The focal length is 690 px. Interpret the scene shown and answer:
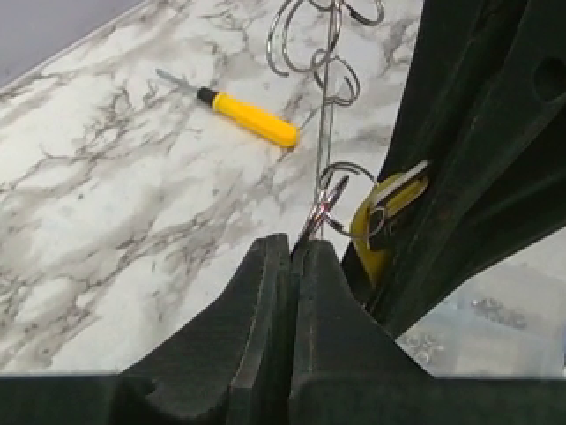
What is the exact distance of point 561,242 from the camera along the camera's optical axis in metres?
0.554

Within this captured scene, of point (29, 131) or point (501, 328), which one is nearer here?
point (501, 328)

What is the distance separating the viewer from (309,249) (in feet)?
0.438

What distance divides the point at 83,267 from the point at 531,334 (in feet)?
1.085

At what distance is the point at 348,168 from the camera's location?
1.874 feet

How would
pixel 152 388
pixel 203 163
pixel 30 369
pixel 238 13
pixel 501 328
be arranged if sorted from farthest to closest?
pixel 238 13 → pixel 203 163 → pixel 501 328 → pixel 30 369 → pixel 152 388

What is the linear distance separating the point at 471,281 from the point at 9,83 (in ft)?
1.431

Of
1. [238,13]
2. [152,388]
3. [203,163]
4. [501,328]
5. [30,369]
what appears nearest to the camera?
[152,388]

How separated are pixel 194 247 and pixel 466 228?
1.230 feet

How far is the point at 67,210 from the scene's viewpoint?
0.546 metres

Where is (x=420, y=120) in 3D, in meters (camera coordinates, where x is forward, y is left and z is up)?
(0.166, -0.034, 0.022)

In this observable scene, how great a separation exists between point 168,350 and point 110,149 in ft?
1.702

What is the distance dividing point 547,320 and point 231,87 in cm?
34.0

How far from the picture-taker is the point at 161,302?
50.3cm

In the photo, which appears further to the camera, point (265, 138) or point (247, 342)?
point (265, 138)

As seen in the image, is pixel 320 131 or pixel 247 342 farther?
pixel 320 131

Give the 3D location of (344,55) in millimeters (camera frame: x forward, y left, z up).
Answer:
(678, -62, 156)

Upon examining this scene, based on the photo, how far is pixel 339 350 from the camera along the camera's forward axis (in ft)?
0.282

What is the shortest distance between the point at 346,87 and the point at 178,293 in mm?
263

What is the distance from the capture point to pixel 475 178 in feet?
0.520

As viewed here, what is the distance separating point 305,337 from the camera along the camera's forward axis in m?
0.091

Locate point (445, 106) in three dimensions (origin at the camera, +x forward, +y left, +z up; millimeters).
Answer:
(163, -39, 25)

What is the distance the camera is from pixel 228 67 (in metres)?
0.656
